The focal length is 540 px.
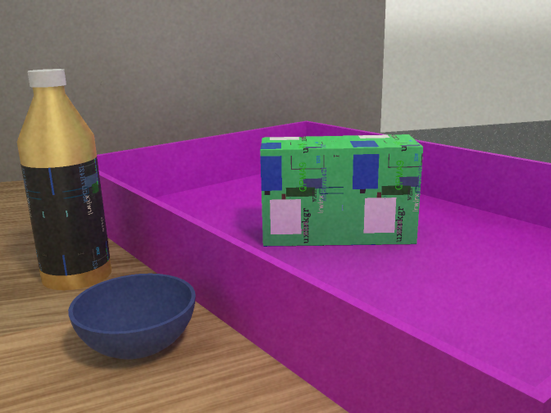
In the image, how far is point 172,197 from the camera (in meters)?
0.755

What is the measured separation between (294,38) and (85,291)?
24.84 inches

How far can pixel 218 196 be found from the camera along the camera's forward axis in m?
0.754

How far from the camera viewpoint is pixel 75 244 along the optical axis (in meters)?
0.485

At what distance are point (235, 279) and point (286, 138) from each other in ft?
0.765

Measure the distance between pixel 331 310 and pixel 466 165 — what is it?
0.425 m

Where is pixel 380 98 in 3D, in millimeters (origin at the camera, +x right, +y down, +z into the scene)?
(189, -196, 977)

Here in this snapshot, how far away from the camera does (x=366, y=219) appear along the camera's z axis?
0.566m

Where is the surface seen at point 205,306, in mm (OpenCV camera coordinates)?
(-60, 86, 458)

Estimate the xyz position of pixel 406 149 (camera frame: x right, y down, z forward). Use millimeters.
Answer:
(131, -57, 542)

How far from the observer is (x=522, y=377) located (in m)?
0.357

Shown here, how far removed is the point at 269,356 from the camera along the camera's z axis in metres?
0.390

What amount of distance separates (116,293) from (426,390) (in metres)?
0.260

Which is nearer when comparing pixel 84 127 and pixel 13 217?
pixel 84 127

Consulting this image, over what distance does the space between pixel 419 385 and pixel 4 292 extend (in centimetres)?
39.0

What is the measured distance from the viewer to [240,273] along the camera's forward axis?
1.310 feet

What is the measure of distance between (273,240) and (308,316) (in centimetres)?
23.5

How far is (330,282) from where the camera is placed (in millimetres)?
494

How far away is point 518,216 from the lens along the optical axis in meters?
0.638
